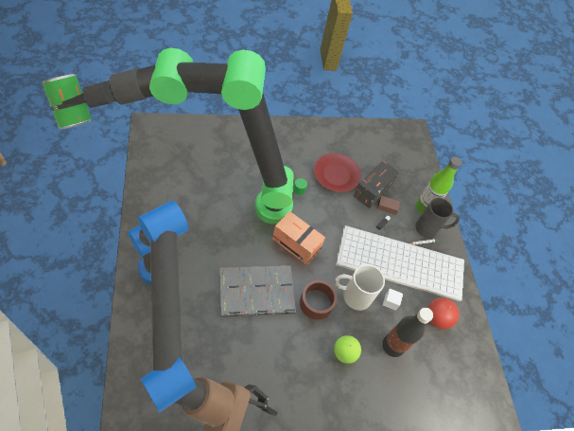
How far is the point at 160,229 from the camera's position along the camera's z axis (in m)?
0.909

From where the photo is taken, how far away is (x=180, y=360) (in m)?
0.850

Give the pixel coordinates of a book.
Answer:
[256,291]

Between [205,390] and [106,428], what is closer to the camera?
[205,390]

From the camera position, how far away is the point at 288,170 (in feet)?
4.436

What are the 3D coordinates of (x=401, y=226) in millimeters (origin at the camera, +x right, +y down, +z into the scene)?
(342, 34, 1482)

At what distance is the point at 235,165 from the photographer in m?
1.520

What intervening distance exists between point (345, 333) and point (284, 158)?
1.898ft

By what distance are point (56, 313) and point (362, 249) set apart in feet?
4.671

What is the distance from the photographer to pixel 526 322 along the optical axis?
2.380 m

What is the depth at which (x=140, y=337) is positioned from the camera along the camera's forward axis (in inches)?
47.65

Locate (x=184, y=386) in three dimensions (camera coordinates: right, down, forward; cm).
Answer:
(-17.2, 28.7, 83.6)

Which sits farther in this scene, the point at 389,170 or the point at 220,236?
the point at 389,170

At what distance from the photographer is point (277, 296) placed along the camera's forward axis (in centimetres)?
129.6

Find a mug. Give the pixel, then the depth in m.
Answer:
(366, 282), 1.345 m

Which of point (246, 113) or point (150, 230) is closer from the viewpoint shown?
point (150, 230)

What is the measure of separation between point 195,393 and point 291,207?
0.673 meters

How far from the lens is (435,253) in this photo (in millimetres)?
1429

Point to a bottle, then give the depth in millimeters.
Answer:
(439, 185), 1396 millimeters

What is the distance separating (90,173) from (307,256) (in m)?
1.592
